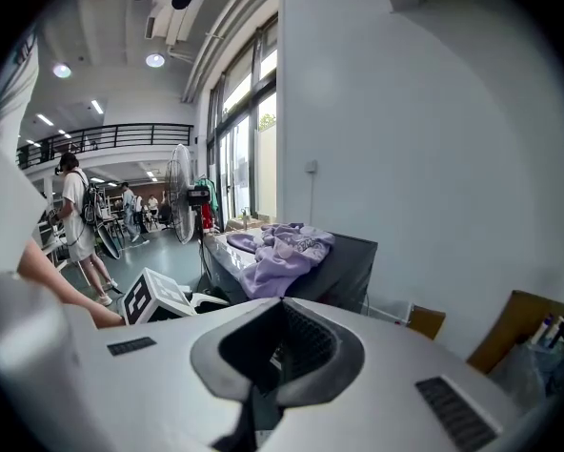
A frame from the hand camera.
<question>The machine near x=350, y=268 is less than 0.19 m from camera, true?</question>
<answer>no</answer>
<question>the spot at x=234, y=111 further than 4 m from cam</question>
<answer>no</answer>
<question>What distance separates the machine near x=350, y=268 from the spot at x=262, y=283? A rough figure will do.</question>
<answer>0.2 m</answer>
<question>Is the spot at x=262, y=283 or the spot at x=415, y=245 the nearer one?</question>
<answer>the spot at x=262, y=283</answer>
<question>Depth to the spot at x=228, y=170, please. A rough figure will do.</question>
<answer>2.7 m</answer>
